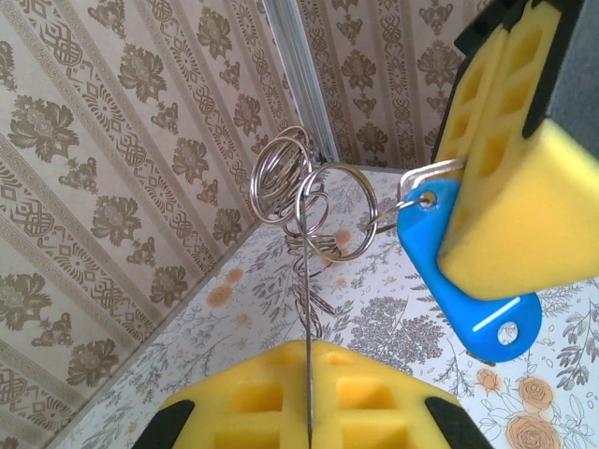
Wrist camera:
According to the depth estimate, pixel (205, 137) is 57.2 cm from the camera.
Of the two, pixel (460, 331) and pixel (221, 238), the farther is pixel (221, 238).
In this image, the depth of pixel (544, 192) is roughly 6.6 cm.
